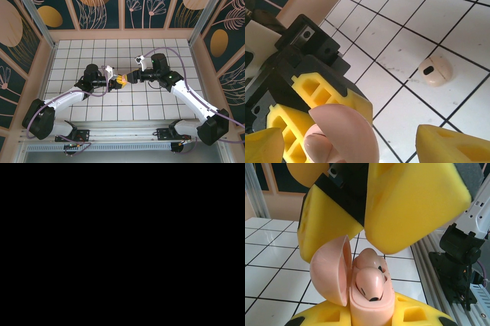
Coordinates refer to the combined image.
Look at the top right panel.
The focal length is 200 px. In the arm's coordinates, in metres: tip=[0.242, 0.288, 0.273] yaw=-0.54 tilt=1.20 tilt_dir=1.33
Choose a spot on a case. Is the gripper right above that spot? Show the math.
Case: at (344, 141)
Where the gripper would land: (348, 136)
Offset right in the picture: about 0.003 m
Offset up in the picture: about -0.004 m
Picture right, in the arm's axes = (cos(yaw), sin(yaw)) = (cos(-0.54), sin(-0.54)) = (0.858, -0.514)
Picture up, in the arm's axes = (-sin(yaw), cos(yaw)) = (0.514, 0.858)
Move = offset right * picture right + offset up * picture up = 0.003 * (0.858, -0.514) + (-0.004) * (0.514, 0.858) = (0.001, -0.005) m
Goal = tip + move = (0.242, 0.288) + (0.001, -0.005) = (0.243, 0.283) m
Length of the move = sqrt(0.001^2 + (-0.005)^2) = 0.005 m
Lined up (within 0.02 m)? 0.005 < 0.02, so yes
